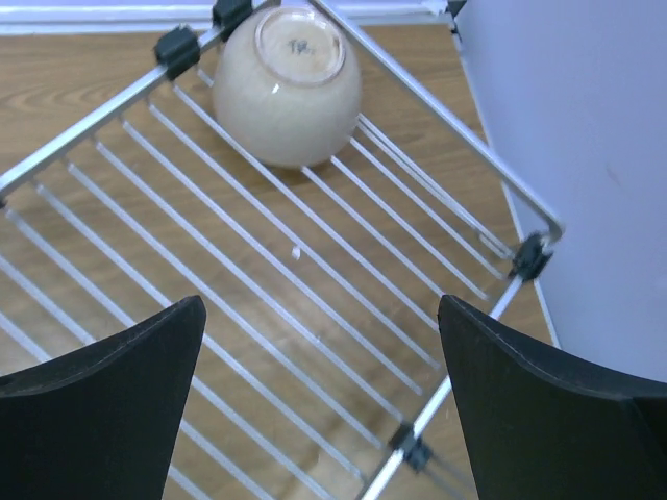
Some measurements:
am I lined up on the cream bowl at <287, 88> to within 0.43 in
No
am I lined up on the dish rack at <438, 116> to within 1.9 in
No
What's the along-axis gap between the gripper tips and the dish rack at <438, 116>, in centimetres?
Approximately 19.1 cm
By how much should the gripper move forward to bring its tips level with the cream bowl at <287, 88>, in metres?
Approximately 0.170 m
